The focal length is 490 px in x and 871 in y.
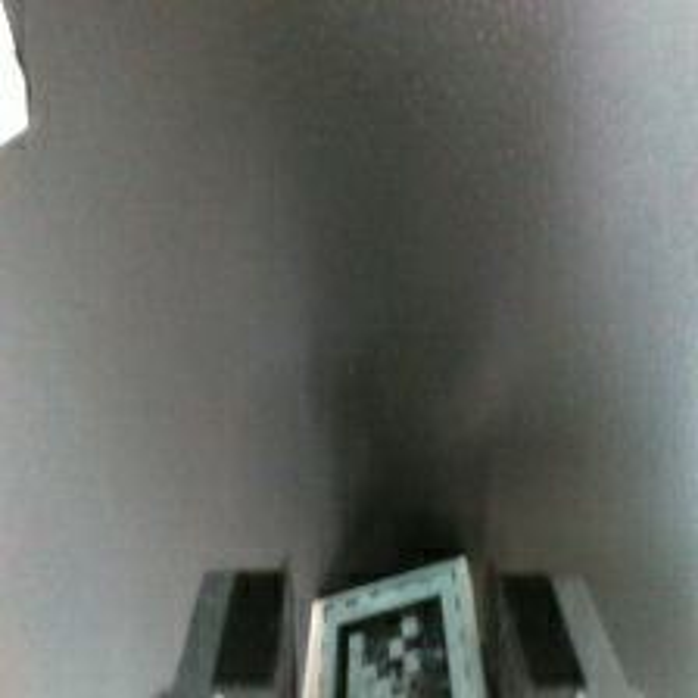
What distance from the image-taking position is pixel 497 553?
3.80 inches

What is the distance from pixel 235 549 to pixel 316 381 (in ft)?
0.088

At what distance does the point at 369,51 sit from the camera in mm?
79

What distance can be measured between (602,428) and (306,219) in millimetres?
58

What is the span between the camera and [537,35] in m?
0.078

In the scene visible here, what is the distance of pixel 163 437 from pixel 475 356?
5.9 cm

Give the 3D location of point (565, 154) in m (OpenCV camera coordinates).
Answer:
(0.035, -0.018, 0.081)

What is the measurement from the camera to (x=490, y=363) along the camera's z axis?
89 mm

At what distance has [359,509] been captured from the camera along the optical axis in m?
0.096

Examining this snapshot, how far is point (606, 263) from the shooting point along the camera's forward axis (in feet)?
0.277

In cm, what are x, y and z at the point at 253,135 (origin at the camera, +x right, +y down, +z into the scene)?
(-1.7, -2.0, 8.3)

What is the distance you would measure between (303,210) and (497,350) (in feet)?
0.122

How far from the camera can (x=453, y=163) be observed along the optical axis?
82mm

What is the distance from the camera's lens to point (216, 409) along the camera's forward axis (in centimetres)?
9.3

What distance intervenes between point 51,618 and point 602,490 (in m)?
0.113

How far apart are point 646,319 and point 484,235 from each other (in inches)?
1.17

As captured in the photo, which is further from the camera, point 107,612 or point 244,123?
point 107,612

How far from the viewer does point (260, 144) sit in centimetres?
8.3

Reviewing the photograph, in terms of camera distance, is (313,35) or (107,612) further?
(107,612)

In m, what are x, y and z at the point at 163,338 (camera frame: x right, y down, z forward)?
(-0.035, -0.001, 0.091)
